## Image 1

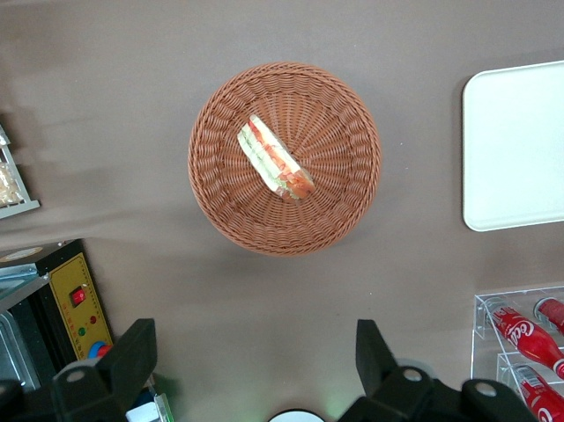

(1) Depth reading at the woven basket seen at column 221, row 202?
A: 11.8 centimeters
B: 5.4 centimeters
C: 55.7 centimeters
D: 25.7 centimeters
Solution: C
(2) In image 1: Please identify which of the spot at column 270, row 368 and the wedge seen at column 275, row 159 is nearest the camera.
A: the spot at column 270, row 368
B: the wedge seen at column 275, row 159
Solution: B
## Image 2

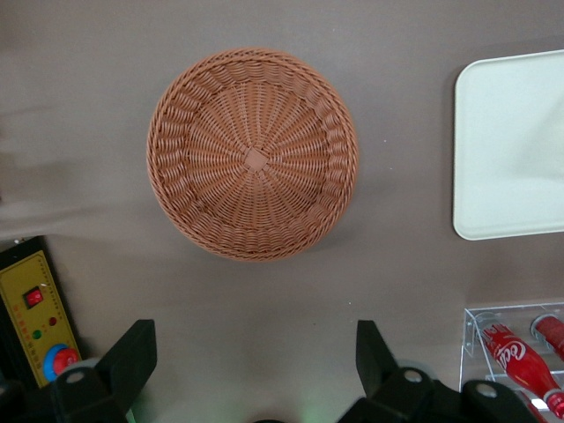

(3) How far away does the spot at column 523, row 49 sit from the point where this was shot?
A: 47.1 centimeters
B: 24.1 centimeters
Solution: A
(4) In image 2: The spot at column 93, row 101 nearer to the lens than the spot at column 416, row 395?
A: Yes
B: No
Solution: B
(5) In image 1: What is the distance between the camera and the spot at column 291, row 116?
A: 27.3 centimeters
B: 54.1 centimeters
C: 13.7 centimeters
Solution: B
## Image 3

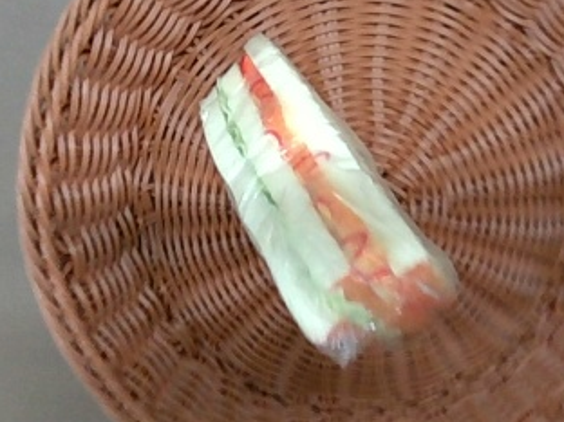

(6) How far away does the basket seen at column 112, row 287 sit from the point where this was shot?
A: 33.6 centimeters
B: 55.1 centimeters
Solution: A
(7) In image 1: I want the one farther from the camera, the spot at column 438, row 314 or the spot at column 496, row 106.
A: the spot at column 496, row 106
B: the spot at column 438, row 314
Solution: B
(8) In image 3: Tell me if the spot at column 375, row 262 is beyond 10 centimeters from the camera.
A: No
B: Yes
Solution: B
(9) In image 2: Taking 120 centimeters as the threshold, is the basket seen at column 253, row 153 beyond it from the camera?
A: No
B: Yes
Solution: A
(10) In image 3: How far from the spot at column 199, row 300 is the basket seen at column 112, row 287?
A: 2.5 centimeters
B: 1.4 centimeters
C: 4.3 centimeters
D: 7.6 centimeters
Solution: C
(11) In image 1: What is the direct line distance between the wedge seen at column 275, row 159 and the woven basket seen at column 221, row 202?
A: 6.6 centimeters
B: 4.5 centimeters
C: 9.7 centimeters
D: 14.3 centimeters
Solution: D
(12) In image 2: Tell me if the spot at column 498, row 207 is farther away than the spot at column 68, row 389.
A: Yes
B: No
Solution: A
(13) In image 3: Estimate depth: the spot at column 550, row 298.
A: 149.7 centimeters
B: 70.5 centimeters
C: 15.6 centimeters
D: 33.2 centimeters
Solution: D
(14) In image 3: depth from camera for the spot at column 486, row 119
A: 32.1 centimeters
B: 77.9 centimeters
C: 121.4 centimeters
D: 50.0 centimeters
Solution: A
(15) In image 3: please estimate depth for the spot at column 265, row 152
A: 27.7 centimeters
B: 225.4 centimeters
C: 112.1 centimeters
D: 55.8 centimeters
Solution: A
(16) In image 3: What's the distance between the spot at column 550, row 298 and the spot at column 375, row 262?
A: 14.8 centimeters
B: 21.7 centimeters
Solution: A
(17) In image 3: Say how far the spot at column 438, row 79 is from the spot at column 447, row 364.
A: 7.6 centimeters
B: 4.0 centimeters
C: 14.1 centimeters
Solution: C
